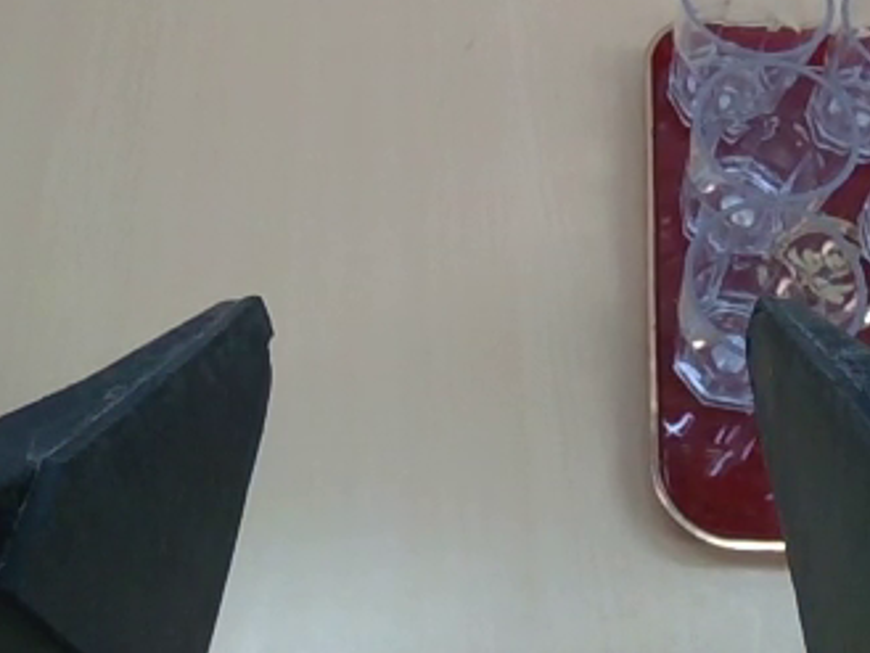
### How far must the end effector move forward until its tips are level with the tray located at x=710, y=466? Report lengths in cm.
About 8.6 cm.

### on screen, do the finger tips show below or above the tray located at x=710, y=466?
Above.

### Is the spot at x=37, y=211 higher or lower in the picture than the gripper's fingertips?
Higher.

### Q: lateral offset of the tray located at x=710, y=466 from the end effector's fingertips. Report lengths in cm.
Right by 6.6 cm.

